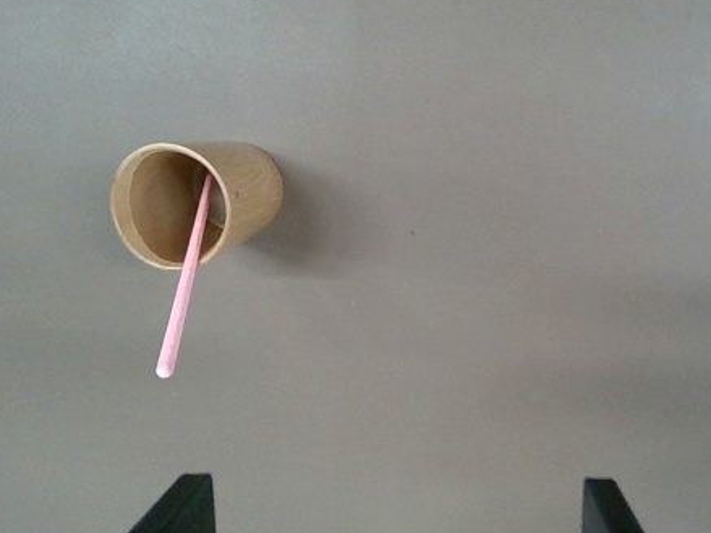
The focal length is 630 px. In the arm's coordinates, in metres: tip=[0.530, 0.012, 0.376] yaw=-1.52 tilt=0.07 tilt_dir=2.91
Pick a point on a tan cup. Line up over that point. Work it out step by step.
Tan cup: at (156, 190)
Spot straight below the gripper: (437, 254)
Offset right in the image ~ -0.199 m
Offset up in the image ~ 0.062 m
Image right, in the arm's axes = (cos(yaw), sin(yaw)) = (cos(-1.52), sin(-1.52)) = (0.051, -0.999)
Image up, in the arm's axes = (-sin(yaw), cos(yaw)) = (0.999, 0.051)
Move = offset right * image right + offset up * image up = -0.199 * (0.051, -0.999) + 0.062 * (0.999, 0.051) = (0.052, 0.202) m
New position = tip + move = (0.530, 0.012) + (0.052, 0.202) = (0.582, 0.214) m
Distance to move = sqrt(0.052**2 + 0.202**2) = 0.209 m
Lined up before the move (within 0.02 m)? 0.209 >= 0.02, so no
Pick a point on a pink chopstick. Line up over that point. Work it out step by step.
Pink chopstick: at (177, 318)
Spot straight below the gripper: (437, 254)
Offset right in the image ~ -0.151 m
Offset up in the image ~ -0.008 m
Image right, in the arm's axes = (cos(yaw), sin(yaw)) = (cos(-1.52), sin(-1.52)) = (0.051, -0.999)
Image up, in the arm's axes = (-sin(yaw), cos(yaw)) = (0.999, 0.051)
Move = offset right * image right + offset up * image up = -0.151 * (0.051, -0.999) + (-0.008) * (0.999, 0.051) = (-0.016, 0.150) m
New position = tip + move = (0.530, 0.012) + (-0.016, 0.150) = (0.514, 0.162) m
Distance to move = sqrt((-0.016)**2 + 0.150**2) = 0.151 m
Lined up before the move (within 0.02 m)? 0.151 >= 0.02, so no
